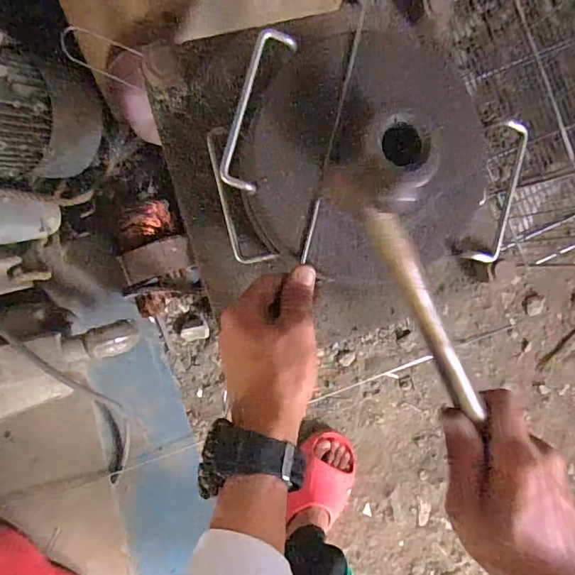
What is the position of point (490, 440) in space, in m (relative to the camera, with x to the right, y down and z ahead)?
(0.127, 0.096, 0.297)

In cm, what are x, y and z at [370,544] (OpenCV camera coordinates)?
(16.4, 50.8, 94.1)

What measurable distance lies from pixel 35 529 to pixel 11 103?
0.659 m

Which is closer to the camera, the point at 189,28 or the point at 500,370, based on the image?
the point at 189,28

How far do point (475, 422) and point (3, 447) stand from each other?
76.9cm

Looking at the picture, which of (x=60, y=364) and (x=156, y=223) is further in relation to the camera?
(x=156, y=223)

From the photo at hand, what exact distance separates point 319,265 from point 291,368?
0.579 ft

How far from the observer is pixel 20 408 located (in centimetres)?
66.0

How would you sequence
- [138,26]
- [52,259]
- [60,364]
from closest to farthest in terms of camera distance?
1. [60,364]
2. [138,26]
3. [52,259]

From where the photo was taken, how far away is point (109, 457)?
0.816m

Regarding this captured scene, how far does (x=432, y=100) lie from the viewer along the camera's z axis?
1.636ft

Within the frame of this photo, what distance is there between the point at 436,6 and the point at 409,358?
2.146 feet

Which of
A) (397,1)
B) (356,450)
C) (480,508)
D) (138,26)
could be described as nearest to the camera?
(480,508)

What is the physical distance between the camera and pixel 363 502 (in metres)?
0.929

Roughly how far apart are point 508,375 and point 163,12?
91.8 cm

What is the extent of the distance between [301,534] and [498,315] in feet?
1.894

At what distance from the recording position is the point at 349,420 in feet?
3.054

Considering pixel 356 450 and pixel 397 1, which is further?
pixel 356 450

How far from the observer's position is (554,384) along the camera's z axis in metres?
1.014

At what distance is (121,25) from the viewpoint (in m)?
0.688

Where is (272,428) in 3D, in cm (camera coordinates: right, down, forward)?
(-0.9, 8.3, 28.1)

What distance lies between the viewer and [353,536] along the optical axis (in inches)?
36.68

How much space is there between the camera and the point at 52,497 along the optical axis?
802 mm
